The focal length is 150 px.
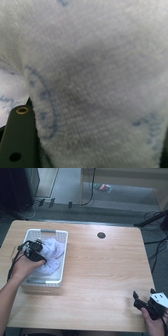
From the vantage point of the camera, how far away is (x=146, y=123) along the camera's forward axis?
0.184ft

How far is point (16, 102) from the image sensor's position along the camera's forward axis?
11.1 centimetres

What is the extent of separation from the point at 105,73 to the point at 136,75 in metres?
0.010

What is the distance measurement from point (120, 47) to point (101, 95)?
0.65 inches

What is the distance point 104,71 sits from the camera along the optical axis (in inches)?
2.00

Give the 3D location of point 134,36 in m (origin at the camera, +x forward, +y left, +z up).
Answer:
(0.050, -0.015, 0.015)

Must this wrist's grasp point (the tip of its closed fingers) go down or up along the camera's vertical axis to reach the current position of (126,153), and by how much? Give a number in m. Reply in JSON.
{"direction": "down", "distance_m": 0.023}

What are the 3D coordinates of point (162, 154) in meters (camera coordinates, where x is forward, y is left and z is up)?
(0.061, -0.029, -0.027)

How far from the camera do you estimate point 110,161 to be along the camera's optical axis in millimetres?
56

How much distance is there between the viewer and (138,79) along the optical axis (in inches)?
2.08

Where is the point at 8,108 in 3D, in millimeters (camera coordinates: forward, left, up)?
(109, 57, -18)

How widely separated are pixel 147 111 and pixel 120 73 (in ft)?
0.054

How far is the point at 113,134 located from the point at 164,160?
0.077 ft

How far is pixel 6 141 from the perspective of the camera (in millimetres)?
59

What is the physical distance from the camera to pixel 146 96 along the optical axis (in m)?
0.054

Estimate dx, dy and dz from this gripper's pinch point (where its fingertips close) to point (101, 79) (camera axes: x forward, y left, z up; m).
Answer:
(-0.061, -0.010, 0.004)

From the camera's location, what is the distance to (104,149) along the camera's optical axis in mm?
55

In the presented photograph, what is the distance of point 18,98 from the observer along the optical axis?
11.1 centimetres

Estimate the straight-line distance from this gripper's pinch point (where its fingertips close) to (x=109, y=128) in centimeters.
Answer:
6.1

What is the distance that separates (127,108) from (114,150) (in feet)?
0.053
